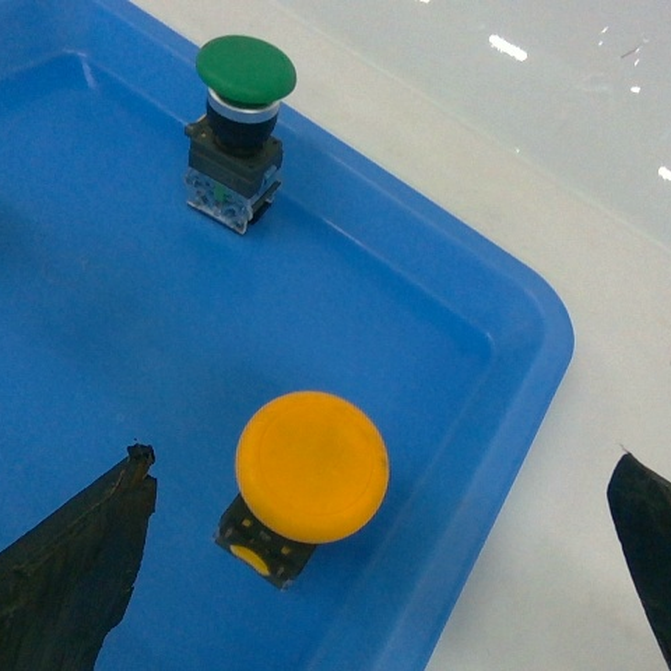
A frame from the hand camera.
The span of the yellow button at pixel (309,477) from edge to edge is 3.8 centimetres.
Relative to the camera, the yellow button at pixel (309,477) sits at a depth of 13.5 centimetres.
